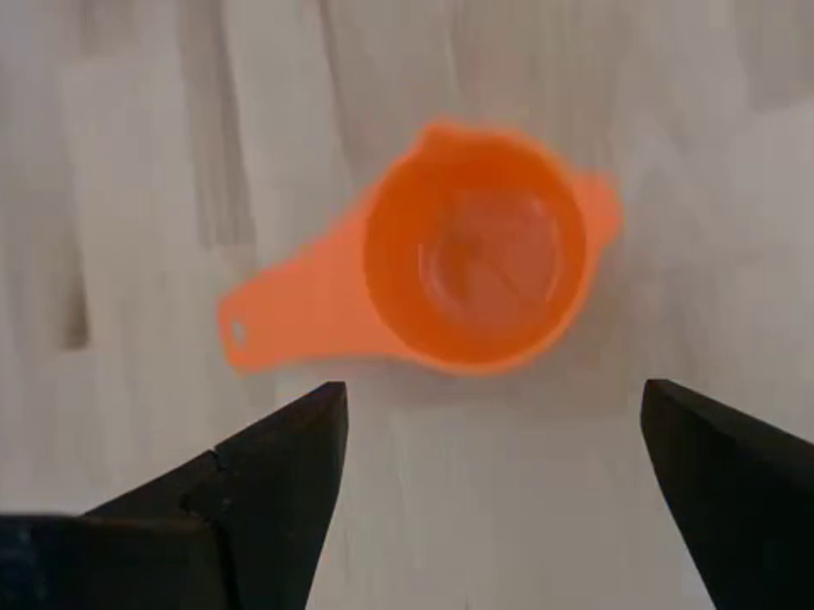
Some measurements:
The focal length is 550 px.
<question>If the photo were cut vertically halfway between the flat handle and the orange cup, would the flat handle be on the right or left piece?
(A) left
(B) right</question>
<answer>A</answer>
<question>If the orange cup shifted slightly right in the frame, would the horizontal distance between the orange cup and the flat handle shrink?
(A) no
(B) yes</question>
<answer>A</answer>
